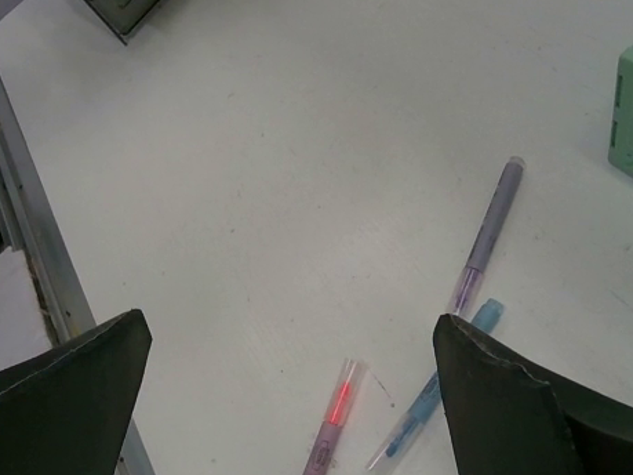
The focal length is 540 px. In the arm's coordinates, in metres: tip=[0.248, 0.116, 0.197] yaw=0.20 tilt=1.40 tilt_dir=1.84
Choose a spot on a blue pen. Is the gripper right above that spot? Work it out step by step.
Blue pen: at (410, 427)
Going straight down, the gripper lands at: (420, 443)
Error right in the image ≈ -0.003 m
Error up in the image ≈ 0.009 m
Image right, in the arm's axes = (cos(yaw), sin(yaw)) = (cos(0.20), sin(0.20)) = (0.980, 0.199)
Image up, in the arm's axes = (-sin(yaw), cos(yaw)) = (-0.199, 0.980)
Move = error right × image right + error up × image up = -0.003 × (0.980, 0.199) + 0.009 × (-0.199, 0.980) = (-0.005, 0.008) m
New position = tip + move = (0.248, 0.116) + (-0.005, 0.008) = (0.243, 0.124) m
Length of the move = √((-0.005)² + 0.008²) = 0.009 m
Lined up (within 0.02 m)? 0.009 < 0.02, so yes
